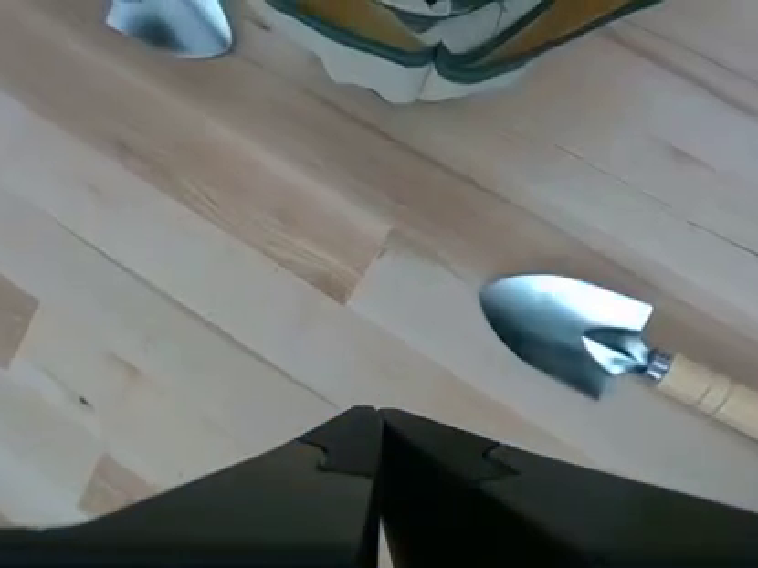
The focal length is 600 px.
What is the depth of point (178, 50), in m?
0.291
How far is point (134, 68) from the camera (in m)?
0.298
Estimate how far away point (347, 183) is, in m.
0.279
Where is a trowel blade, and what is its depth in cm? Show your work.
Pixel: (567, 322)
Edges: (481, 301), (647, 359)
Apparent size = sqrt((647 - 481)^2 + (359 - 301)^2) = 176 px
Real size ≈ 7.4 cm
Distance = focal length * real size / apparent size = 600 * 7.4 / 176 = 25.2 cm
